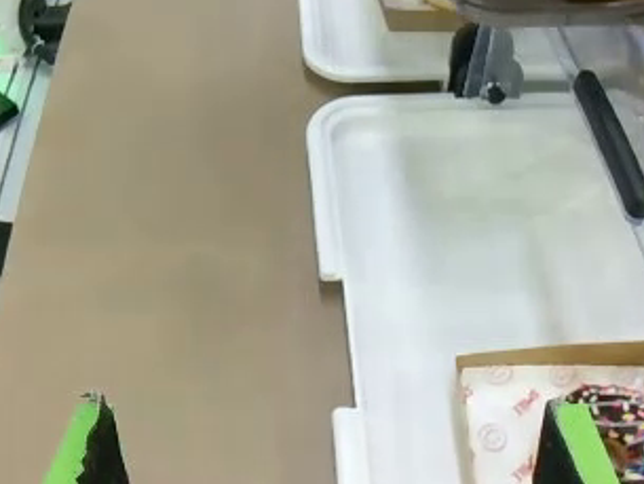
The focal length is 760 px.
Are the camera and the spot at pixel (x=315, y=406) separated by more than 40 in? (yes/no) no
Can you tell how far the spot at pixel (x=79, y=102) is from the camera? Its depth is about 66 cm.
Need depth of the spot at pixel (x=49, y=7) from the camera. Looks like 94 cm.
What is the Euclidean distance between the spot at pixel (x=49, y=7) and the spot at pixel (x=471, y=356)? 75 cm
